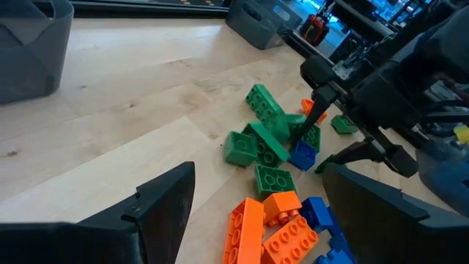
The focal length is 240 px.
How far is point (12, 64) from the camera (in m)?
0.18
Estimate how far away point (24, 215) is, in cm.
15.9
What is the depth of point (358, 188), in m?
0.08
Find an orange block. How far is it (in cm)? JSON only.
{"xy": [243, 245], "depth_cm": 18.5}
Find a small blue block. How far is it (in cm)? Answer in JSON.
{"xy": [303, 153], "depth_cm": 33.4}
